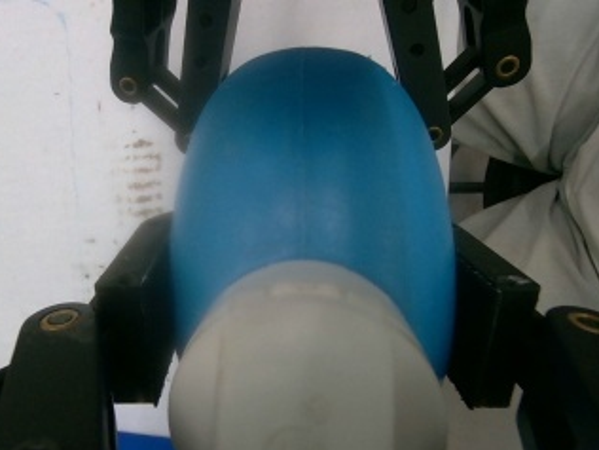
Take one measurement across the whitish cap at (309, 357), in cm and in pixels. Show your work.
True size ≈ 3.5 cm
Edge pixels: (182, 357), (423, 357)
Size in pixels = 423 − 182 = 241 px
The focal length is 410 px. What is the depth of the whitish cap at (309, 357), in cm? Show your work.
Distance from the camera = focal length × true size ÷ size in pixels = 410 × 3.5 ÷ 241 = 6.0 cm
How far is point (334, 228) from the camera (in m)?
0.068
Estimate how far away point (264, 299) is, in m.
0.061
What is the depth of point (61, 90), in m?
0.340
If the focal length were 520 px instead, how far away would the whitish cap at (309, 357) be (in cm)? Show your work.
Distance from the camera = focal length × true size ÷ size in pixels = 520 × 3.5 ÷ 241 = 7.6 cm
